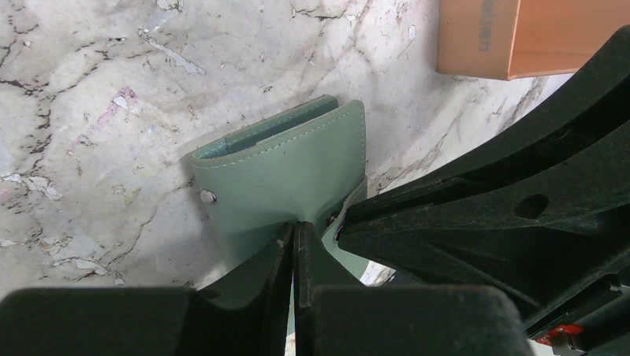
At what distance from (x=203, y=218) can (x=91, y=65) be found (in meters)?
0.065

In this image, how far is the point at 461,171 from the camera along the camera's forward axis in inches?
5.13

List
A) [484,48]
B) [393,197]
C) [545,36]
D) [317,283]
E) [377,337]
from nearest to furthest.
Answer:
[377,337]
[317,283]
[393,197]
[484,48]
[545,36]

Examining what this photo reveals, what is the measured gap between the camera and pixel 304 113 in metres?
0.150

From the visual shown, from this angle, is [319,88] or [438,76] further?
[438,76]

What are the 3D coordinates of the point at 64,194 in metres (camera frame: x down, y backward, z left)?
(0.005, -0.102, 0.076)

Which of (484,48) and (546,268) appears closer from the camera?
(546,268)

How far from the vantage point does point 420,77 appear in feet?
0.674

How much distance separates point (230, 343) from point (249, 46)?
0.355 feet

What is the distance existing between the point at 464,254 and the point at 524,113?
0.903ft

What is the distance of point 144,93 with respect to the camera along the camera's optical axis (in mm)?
109

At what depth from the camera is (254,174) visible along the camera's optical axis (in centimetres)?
12.5

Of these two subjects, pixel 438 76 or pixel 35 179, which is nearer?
pixel 35 179

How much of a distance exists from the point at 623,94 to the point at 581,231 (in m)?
0.040

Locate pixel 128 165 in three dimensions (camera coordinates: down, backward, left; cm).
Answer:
(-0.4, -11.2, 6.2)

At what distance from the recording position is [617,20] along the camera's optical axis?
0.187 meters

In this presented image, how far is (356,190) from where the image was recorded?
168mm

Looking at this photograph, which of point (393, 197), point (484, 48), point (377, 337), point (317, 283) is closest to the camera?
point (377, 337)

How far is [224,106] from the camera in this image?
128mm

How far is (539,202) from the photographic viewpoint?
0.330 ft

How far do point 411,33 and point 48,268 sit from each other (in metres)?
0.193

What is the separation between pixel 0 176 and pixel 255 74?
0.279 ft

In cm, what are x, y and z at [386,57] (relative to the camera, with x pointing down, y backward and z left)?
(-6.3, -18.0, -3.8)
